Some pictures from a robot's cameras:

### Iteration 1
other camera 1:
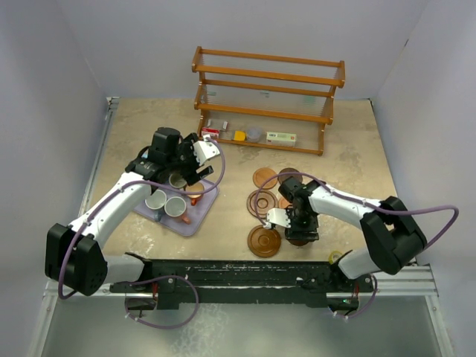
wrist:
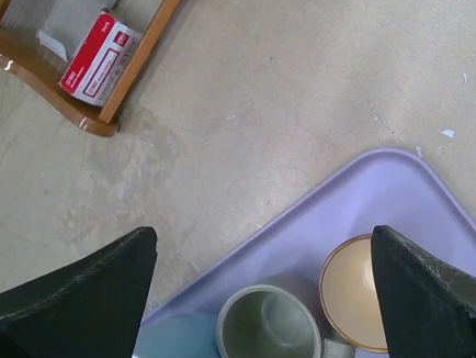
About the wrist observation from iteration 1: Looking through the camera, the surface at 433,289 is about three inches away.

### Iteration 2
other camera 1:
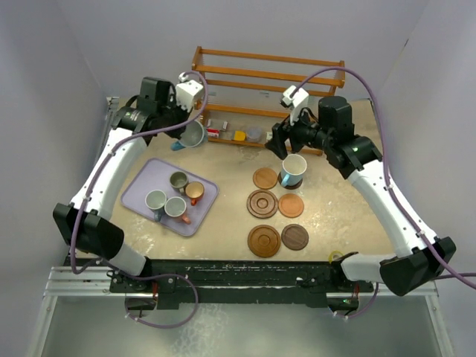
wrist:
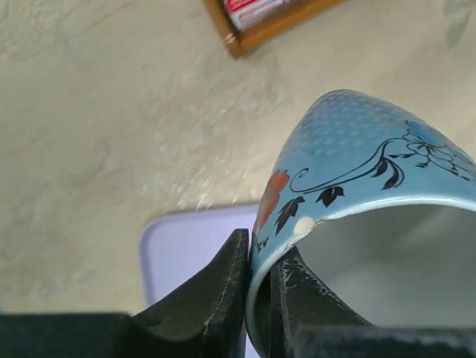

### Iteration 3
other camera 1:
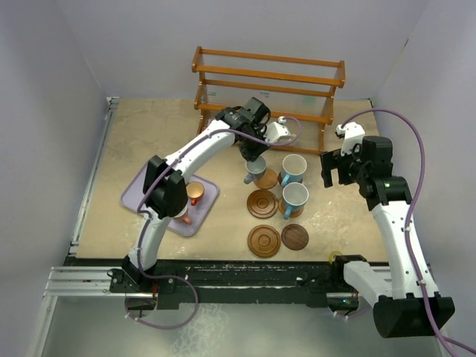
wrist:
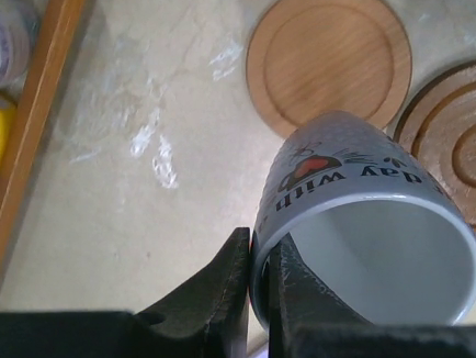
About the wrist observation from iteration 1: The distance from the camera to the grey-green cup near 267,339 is twelve inches.
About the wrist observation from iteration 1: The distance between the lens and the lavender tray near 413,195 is eleven inches.
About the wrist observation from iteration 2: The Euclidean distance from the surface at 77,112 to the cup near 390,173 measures sixteen inches.
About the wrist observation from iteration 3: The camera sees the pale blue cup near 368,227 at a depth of seven inches.
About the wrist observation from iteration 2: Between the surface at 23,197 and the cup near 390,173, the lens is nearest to the cup near 390,173.
